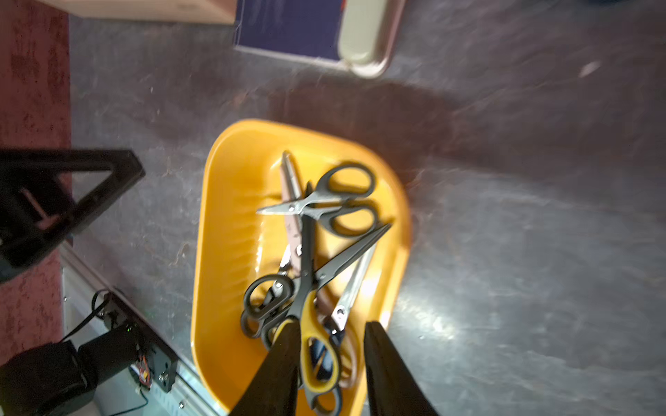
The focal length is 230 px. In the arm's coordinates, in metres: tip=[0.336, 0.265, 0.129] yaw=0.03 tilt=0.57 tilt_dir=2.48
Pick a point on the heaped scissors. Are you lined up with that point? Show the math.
Heaped scissors: at (306, 252)
Where the gripper would land: (391, 255)
Gap right in the image: about -0.077 m
Gap up in the image: about -0.005 m
Image right, in the arm's axes = (cos(yaw), sin(yaw)) = (cos(0.03), sin(0.03)) = (1.000, 0.030)
Image up, in the arm's axes = (-sin(yaw), cos(yaw)) = (-0.030, 1.000)
Move = gap right * image right + gap up * image up = -0.077 * (1.000, 0.030) + (-0.005) * (-0.030, 1.000) = (-0.077, -0.007) m
New position = tip + move = (0.336, 0.265) + (-0.077, -0.007) = (0.259, 0.258) m
Length of the move = sqrt((-0.077)^2 + (-0.007)^2) = 0.077 m
Lined up (within 0.02 m)? 0.077 >= 0.02, so no
